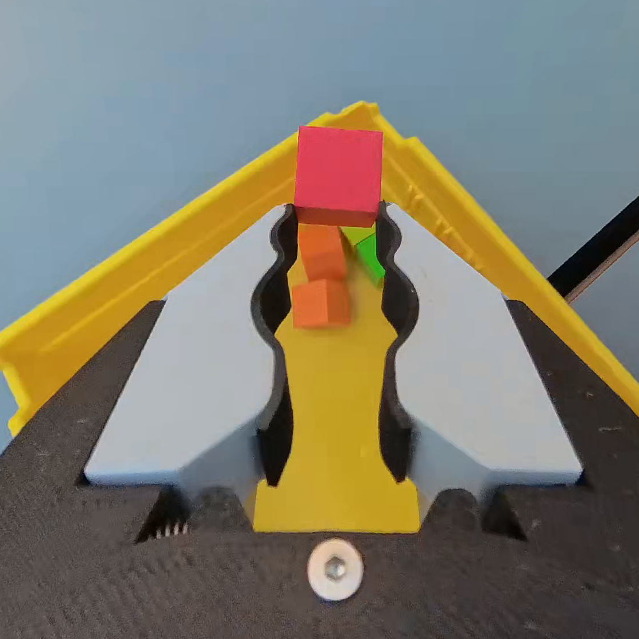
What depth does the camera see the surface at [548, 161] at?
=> around 30.3cm
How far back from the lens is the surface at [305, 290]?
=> around 29.2cm
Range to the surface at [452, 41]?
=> around 32.1cm
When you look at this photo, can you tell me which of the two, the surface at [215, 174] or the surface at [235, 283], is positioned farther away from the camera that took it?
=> the surface at [215, 174]
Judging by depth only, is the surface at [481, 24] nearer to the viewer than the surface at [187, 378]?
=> no
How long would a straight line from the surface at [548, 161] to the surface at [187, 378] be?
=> around 31.3cm
